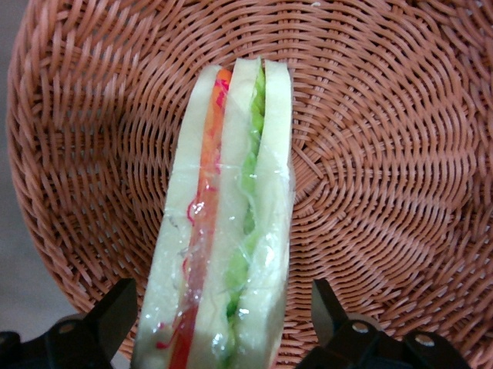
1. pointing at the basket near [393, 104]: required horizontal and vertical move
94 millimetres to the right, 98 millimetres up
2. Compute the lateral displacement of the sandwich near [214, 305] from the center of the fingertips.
1 millimetre to the left
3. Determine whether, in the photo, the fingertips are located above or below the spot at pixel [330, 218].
below
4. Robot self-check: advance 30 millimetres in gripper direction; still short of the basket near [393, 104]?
nope
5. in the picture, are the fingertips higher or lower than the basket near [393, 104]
lower
